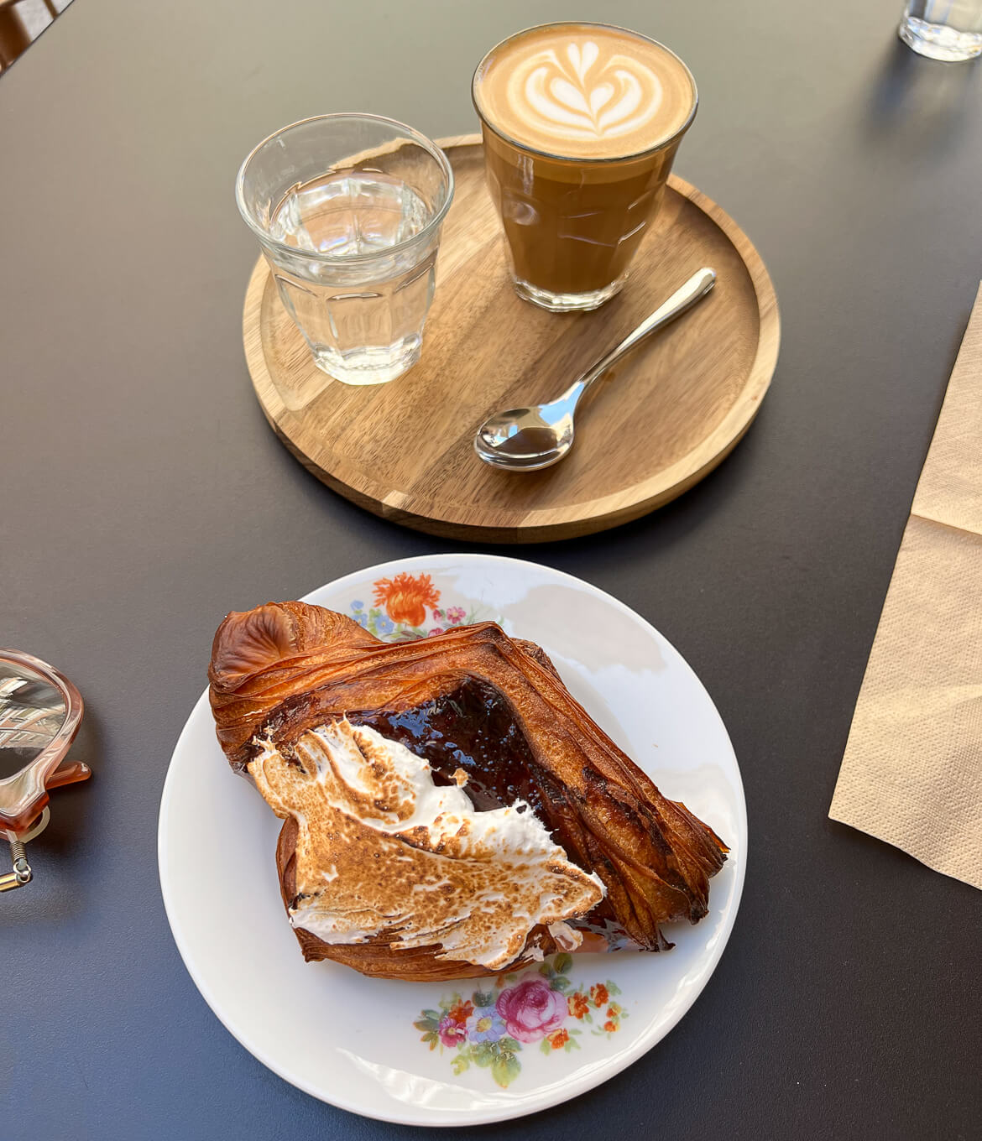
Not the length, the width: how wide is the drinking glass near (x=349, y=237)? Give it in centimeters.
6.8
I need the length of the croissant pastry. Give it in centimeters.
15.5
Let me check the distance from the latte glass near (x=583, y=168) to the round wooden tray near (x=530, y=367). Give it in centimeters.
7.8
